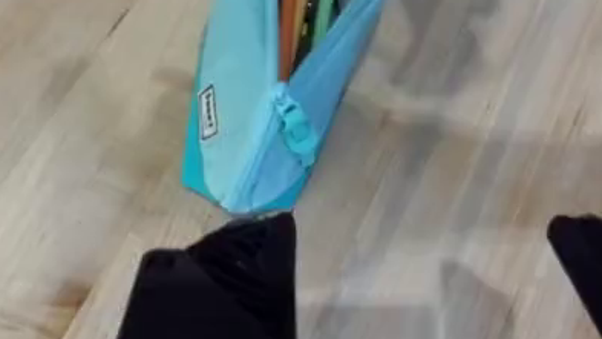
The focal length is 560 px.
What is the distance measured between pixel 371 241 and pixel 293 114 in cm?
11.9

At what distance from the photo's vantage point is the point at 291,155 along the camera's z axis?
1.092 ft

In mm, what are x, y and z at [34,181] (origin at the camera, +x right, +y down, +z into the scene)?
(-181, 8, 377)

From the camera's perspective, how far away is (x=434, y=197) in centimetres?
38.6

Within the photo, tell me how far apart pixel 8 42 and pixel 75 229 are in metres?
0.154

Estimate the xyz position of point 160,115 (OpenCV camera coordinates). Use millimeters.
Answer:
(-100, -38, 397)

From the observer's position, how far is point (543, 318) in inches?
14.25

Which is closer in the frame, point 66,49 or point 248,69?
point 248,69

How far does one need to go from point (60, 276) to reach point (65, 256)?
0.043ft

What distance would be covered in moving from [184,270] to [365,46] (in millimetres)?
293

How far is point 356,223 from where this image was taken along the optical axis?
0.378 metres

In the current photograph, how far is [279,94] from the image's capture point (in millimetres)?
299

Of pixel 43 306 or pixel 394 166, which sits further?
pixel 394 166

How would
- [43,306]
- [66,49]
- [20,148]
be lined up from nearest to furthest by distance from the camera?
[43,306] < [20,148] < [66,49]

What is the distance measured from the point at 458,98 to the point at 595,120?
0.330ft

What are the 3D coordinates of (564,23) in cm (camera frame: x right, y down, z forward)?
(20.4, -11.2, 43.6)

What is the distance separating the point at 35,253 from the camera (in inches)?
14.22

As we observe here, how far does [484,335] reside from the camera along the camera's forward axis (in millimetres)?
357

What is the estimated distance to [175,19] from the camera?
1.385ft

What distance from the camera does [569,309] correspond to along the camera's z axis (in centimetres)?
36.4

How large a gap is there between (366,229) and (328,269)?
0.038 m

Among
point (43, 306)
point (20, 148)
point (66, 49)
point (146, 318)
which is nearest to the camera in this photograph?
point (146, 318)

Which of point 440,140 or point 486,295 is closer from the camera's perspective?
point 486,295
